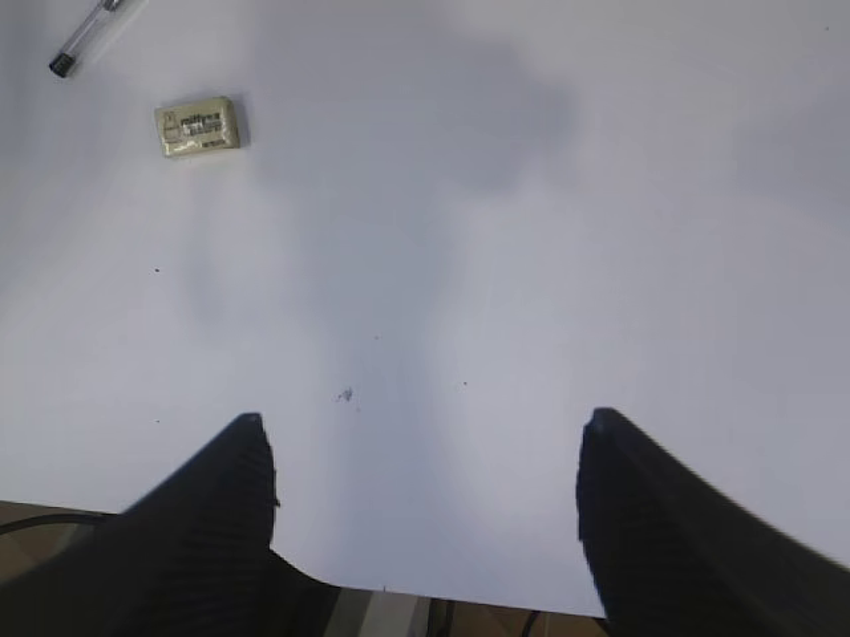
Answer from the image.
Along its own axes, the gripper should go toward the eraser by 93 mm left and 21 mm up.
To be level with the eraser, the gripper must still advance 195 mm.
